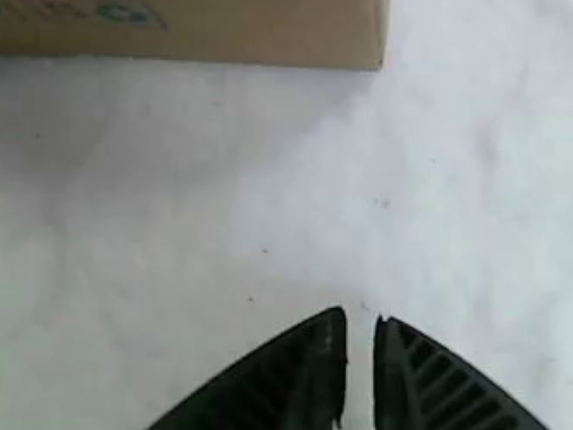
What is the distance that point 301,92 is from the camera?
0.600 feet

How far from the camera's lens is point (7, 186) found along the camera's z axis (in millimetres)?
190

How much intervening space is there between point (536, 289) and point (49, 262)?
0.11 m

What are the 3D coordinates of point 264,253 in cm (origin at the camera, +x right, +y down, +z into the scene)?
(-0.5, 0.9, 17.9)

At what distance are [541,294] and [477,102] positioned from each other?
4.7 centimetres

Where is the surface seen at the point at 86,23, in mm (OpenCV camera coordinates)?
(-38, -37, 160)

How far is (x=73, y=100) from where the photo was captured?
0.19 meters

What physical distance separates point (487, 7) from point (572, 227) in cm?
5.5

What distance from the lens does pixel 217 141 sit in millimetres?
184

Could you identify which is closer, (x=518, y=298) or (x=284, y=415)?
(x=284, y=415)

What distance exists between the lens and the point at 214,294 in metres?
0.18

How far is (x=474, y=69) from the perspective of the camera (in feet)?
0.58

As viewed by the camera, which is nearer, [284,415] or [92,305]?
[284,415]

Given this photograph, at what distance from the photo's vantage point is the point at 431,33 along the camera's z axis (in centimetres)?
18.1

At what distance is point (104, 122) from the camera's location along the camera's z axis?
189mm

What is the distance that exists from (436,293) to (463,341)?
1.2 centimetres

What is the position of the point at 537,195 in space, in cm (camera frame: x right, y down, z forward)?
(5.7, -0.5, 17.1)

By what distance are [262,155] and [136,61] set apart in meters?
0.04

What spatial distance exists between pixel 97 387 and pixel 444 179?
9.1 cm

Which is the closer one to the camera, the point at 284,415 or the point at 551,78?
the point at 284,415

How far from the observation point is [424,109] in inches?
7.02
